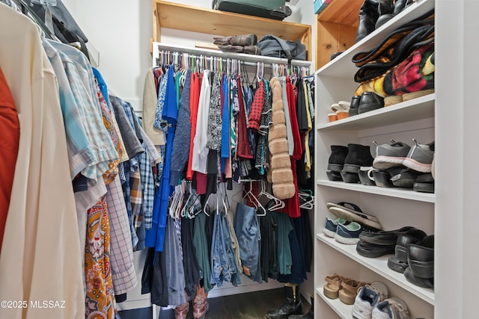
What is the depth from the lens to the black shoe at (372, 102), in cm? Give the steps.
Edge pixels: (359, 103), (384, 103)
Actual size parallel to the image plane ≈ 10.6 cm
Apparent size = 384 - 359 = 25 px
Focal length ≈ 220 px
Distance = focal length × actual size / apparent size = 220 × 10.6 / 25 = 93.3 cm
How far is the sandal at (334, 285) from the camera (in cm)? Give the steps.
Edge pixels: (333, 273), (333, 299)
Actual size parallel to the image plane ≈ 13.8 cm
Apparent size = 299 - 273 = 26 px
Distance = focal length × actual size / apparent size = 220 × 13.8 / 26 = 116.8 cm
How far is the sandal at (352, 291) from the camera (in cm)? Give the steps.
Edge pixels: (343, 278), (369, 284)
Actual size parallel to the image plane ≈ 13.1 cm
Apparent size = √((369 - 343)² + (284 - 278)²) = 27 px
Distance = focal length × actual size / apparent size = 220 × 13.1 / 27 = 106.7 cm
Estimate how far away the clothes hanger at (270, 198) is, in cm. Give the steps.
Edge pixels: (260, 181), (284, 207)
Actual size parallel to the image plane ≈ 23.5 cm
Apparent size = √((284 - 260)² + (207 - 181)²) = 35 px
Distance = focal length × actual size / apparent size = 220 × 23.5 / 35 = 147.7 cm
